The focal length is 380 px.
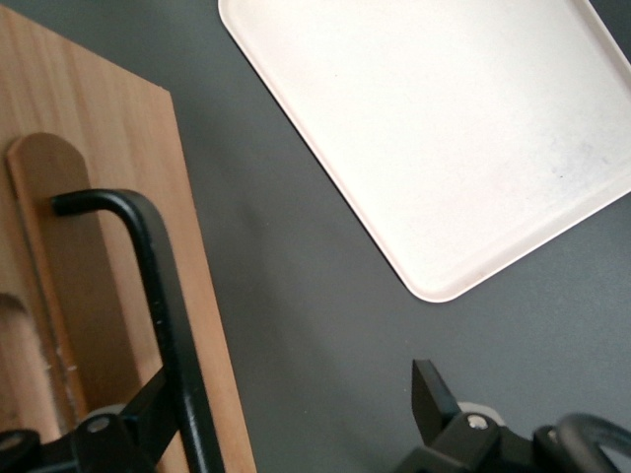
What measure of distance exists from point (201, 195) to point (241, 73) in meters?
0.13

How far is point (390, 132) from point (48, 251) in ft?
1.01

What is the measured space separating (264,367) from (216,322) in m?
0.20

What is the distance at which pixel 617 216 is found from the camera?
35.4cm

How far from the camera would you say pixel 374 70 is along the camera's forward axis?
1.194ft

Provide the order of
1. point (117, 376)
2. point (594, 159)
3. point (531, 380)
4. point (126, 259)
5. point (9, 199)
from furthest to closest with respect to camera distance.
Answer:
1. point (531, 380)
2. point (594, 159)
3. point (126, 259)
4. point (117, 376)
5. point (9, 199)

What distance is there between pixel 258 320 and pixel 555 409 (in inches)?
12.72

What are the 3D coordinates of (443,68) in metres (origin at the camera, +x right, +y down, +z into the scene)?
(0.116, -0.159, 0.356)

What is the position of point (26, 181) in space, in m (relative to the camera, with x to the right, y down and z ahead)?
(-0.102, -0.019, 0.131)

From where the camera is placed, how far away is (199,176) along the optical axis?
1.319ft

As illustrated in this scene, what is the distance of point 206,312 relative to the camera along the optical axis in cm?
24.1

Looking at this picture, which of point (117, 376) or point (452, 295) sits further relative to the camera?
point (452, 295)

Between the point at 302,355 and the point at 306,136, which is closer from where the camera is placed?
the point at 306,136

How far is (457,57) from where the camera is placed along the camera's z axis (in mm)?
353

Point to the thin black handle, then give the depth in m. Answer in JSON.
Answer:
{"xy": [158, 295], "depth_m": 0.126}

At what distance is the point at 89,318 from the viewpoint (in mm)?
144

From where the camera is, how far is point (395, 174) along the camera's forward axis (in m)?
0.38

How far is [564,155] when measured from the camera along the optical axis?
0.35 metres
